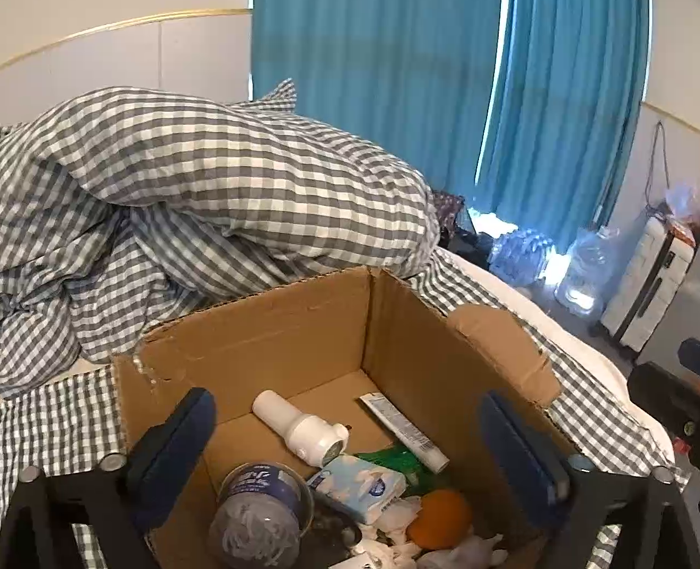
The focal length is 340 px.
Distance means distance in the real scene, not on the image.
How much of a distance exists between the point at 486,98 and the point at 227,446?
2.275 meters

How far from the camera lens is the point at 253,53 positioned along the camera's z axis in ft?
3.428

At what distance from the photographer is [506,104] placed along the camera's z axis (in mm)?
1809

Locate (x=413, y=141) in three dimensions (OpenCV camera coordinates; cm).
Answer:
(35.4, -80.1, 176.6)

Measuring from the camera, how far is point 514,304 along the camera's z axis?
19.66 inches

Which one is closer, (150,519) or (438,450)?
(150,519)

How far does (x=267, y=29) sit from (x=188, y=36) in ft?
1.047

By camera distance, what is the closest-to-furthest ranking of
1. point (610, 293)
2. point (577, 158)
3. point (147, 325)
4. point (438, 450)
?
point (438, 450), point (147, 325), point (610, 293), point (577, 158)

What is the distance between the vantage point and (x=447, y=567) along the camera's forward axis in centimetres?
18.0

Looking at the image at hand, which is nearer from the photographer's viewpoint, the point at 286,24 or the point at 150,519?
the point at 150,519

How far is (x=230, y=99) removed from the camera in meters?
1.063

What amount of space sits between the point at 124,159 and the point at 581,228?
1953 mm

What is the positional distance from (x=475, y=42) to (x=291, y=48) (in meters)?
1.168

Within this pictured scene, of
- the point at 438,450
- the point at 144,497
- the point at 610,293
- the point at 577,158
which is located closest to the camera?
the point at 144,497

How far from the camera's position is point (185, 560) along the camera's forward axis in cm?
13.1

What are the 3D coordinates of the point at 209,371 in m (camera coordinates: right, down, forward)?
(-0.127, 0.078, 0.283)

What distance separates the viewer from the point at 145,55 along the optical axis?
2.599 feet

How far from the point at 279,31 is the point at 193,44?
13.89 inches

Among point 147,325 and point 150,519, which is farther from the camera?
point 147,325

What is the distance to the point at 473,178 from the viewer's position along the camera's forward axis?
2.184 meters

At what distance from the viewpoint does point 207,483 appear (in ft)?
0.841

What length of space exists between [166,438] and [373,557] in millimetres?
203

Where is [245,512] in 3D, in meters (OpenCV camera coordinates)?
(-0.073, 0.158, 0.189)
